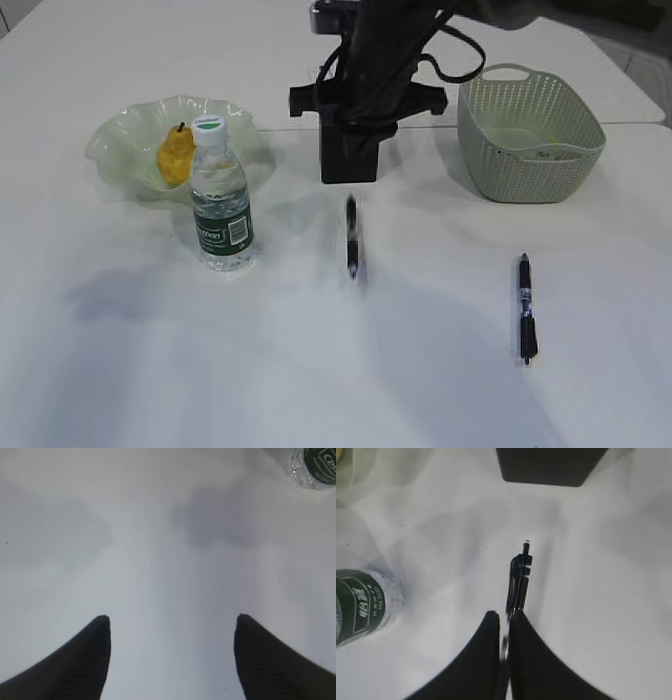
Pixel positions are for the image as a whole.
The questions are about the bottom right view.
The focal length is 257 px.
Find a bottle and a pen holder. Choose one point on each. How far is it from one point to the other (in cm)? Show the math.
Bottle: pixel (359, 600), depth ≈ 19.2 cm
Pen holder: pixel (551, 464), depth ≈ 19.1 cm
Difference in the image plane ≈ 17.4 cm
Depth difference = 19.2 - 19.1 = 0.1 cm
Total distance = sqrt(difference in the image plane^2 + depth difference^2) = sqrt(17.4^2 + 0.1^2) = 17.4 cm
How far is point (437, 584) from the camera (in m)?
0.25
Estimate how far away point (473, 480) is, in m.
0.24
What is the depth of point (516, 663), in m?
0.09
